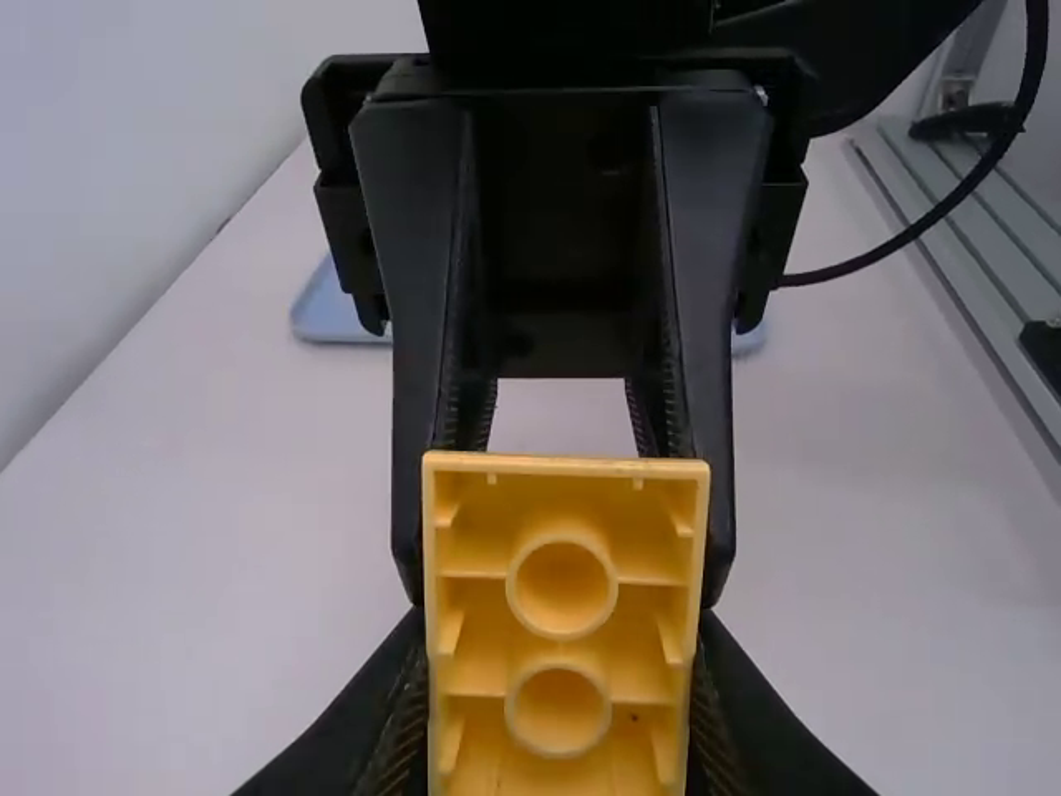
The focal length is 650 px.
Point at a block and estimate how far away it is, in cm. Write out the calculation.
Pixel: (562, 637)
Opposite edges: (426, 623), (697, 623)
Apparent span = 697 − 426 = 271 px
Physical span ≈ 3.3 cm
Distance from the camera = focal length × physical span ÷ apparent span = 650 × 3.3 ÷ 271 = 7.9 cm
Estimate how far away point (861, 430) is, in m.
0.434
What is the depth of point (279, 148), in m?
0.805
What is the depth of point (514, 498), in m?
0.080
